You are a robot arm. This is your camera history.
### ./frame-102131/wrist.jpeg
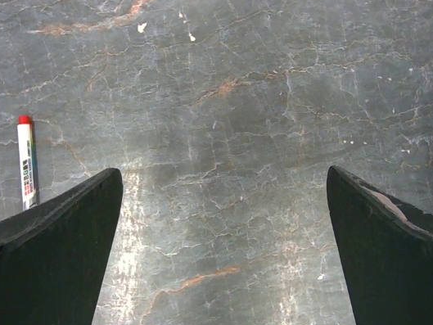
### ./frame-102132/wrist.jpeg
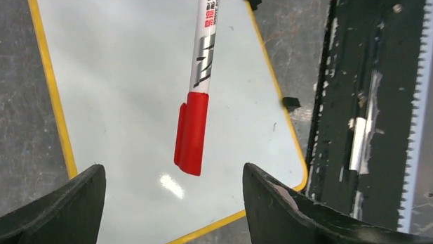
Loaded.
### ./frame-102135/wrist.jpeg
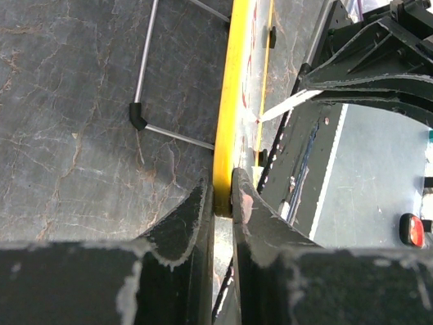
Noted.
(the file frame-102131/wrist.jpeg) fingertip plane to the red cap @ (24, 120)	12.1 cm.
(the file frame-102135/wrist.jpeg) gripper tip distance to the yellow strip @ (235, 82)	4.4 cm.
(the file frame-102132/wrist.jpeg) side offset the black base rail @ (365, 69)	Right 25.7 cm.
